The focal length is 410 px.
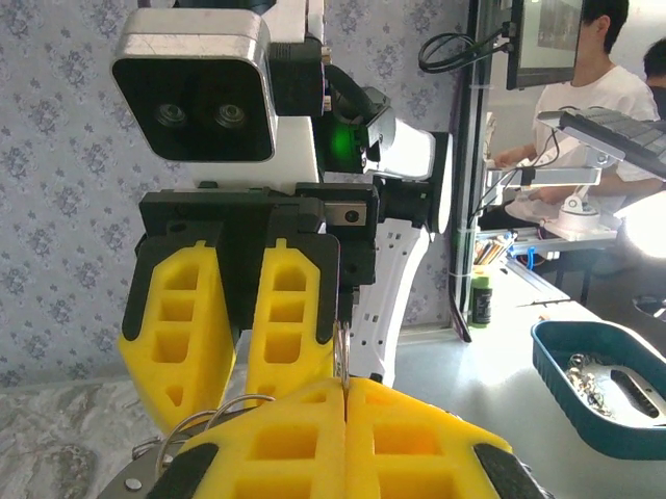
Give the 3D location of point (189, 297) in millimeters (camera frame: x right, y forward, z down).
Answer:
(-47, 130, 15)

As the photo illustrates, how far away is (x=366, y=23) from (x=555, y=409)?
0.64m

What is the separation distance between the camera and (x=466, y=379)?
663 millimetres

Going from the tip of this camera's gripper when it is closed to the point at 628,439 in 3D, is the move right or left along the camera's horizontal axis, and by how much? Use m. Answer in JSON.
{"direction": "right", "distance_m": 0.345}

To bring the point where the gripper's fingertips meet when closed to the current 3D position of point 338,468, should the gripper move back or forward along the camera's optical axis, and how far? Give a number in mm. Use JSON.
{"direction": "back", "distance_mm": 34}

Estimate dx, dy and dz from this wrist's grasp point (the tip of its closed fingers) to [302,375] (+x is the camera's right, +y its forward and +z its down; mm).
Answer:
(-12, 24, 1)

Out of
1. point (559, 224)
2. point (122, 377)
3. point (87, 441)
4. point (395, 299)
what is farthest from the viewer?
point (559, 224)

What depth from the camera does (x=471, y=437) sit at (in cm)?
6.5

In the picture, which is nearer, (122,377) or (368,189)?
(368,189)

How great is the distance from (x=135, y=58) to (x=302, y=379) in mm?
96

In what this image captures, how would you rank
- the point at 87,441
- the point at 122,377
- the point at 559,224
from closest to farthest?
1. the point at 87,441
2. the point at 122,377
3. the point at 559,224

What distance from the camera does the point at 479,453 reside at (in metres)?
0.06

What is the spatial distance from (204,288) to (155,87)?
6.1 cm

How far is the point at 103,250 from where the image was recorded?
0.69m

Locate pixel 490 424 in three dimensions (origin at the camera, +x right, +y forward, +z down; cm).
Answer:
(21.5, 57.1, 24.6)

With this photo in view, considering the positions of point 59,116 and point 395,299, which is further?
point 59,116

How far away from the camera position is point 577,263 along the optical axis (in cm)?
159.9

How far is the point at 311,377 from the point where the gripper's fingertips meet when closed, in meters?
0.03

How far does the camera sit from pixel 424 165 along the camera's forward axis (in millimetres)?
469

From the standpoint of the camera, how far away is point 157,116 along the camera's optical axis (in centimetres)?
11.9

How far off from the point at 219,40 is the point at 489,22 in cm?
64.1

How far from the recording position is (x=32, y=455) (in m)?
0.54

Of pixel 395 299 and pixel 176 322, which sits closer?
pixel 176 322

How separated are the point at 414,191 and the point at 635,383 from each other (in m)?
0.46

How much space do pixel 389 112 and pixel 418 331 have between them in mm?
577

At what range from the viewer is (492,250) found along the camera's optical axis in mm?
786

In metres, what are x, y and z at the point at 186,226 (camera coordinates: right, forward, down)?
(-0.056, 0.151, -0.009)
